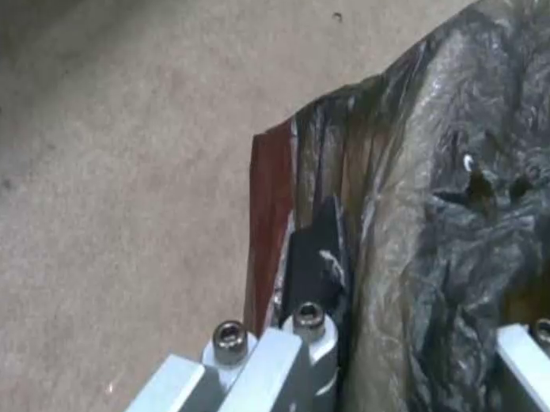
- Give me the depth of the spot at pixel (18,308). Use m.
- Roughly 0.378 m.
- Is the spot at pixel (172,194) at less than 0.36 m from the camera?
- No.
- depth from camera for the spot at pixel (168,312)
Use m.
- Roughly 0.399 m.
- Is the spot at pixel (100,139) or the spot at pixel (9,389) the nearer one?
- The spot at pixel (9,389).
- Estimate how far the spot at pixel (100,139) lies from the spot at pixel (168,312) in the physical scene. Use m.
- Roughly 0.181 m.
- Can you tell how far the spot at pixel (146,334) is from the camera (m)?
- Roughly 0.387 m.
